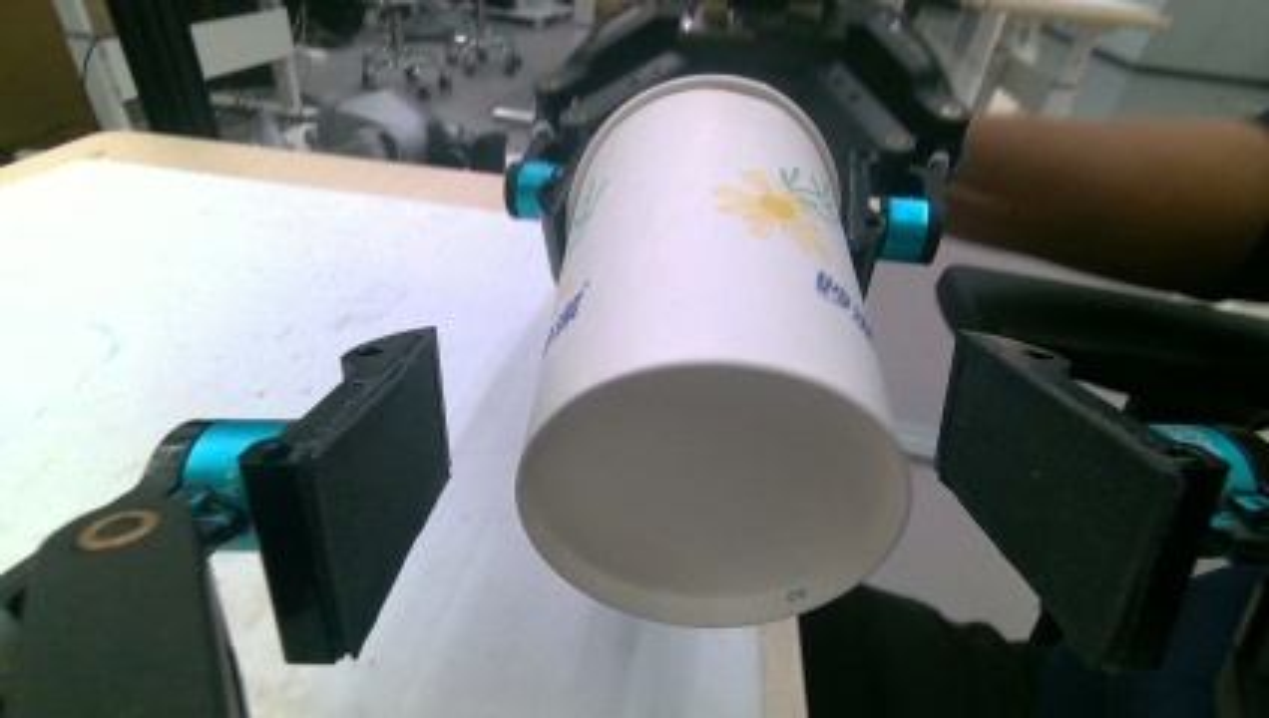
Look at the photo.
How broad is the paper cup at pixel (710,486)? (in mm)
49 mm
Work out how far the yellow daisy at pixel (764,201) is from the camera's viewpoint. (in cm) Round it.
Maybe 11 cm.
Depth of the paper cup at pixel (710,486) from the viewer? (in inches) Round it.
Its depth is about 4 in.
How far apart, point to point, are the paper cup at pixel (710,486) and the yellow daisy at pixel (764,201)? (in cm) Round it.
5 cm
